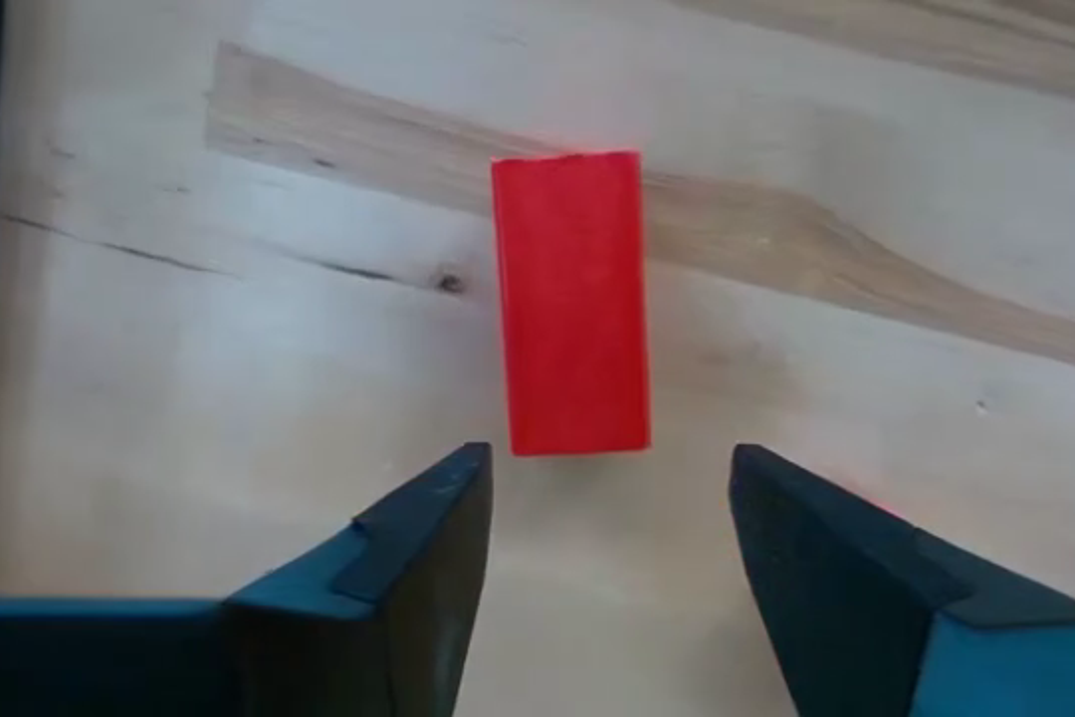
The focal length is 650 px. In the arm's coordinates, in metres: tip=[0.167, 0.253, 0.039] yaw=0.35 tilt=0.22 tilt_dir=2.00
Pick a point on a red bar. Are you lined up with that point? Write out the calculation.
Red bar: at (570, 301)
Where the gripper would land: (615, 443)
Offset right in the image ≈ -0.009 m
Offset up in the image ≈ 0.029 m
Image right, in the arm's axes = (cos(yaw), sin(yaw)) = (cos(0.35), sin(0.35)) = (0.939, 0.343)
Image up, in the arm's axes = (-sin(yaw), cos(yaw)) = (-0.343, 0.939)
Move = offset right × image right + offset up × image up = -0.009 × (0.939, 0.343) + 0.029 × (-0.343, 0.939) = (-0.018, 0.024) m
Goal = tip + move = (0.167, 0.253) + (-0.018, 0.024) = (0.149, 0.277) m
Distance to move = √((-0.018)² + 0.024²) = 0.030 m
Lined up (within 0.02 m)? 0.030 ≥ 0.02, so no
